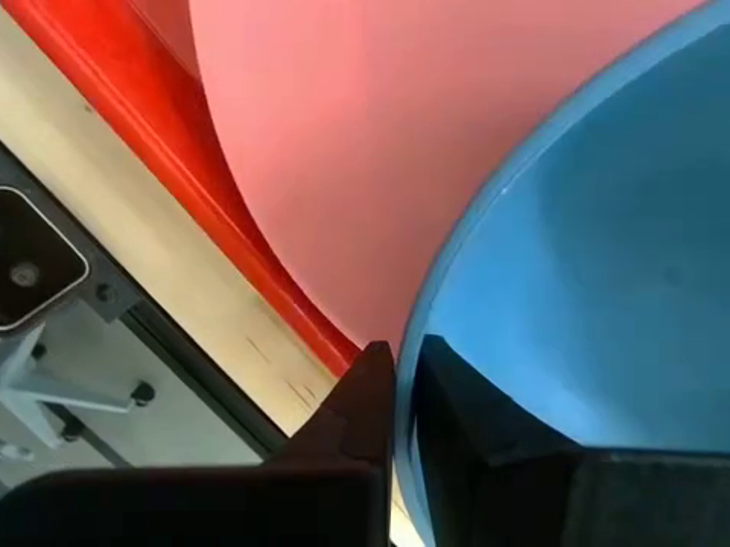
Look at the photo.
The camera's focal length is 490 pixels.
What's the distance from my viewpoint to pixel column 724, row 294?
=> The camera is 13.3 centimeters from pixel column 724, row 294.
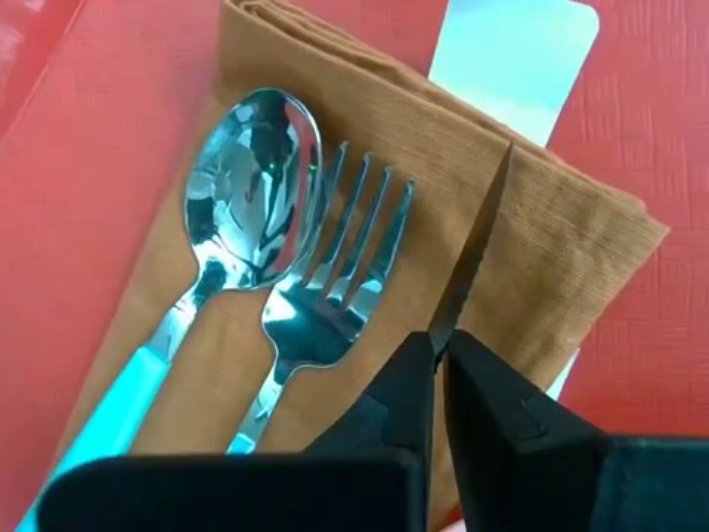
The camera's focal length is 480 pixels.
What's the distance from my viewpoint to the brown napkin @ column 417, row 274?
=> The camera is 12.4 centimeters from the brown napkin @ column 417, row 274.
